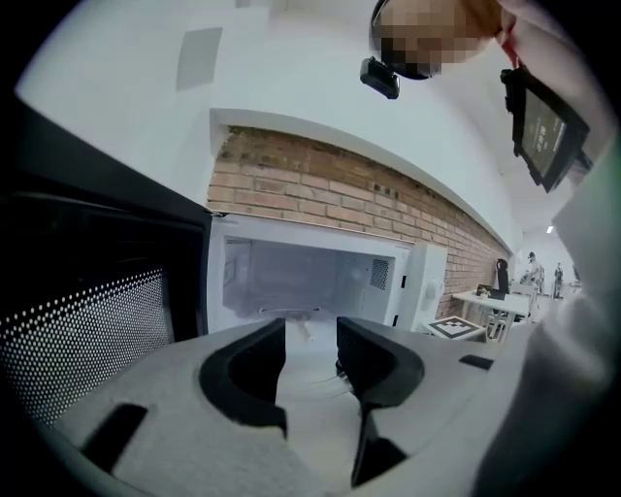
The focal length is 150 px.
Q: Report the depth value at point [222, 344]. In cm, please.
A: 6.3 cm
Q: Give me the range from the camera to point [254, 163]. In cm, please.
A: 51.6 cm
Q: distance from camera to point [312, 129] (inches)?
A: 18.2 in
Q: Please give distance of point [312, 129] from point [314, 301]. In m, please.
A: 0.620 m
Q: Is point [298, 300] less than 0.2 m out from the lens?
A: Nope
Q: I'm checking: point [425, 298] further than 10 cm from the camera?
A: Yep
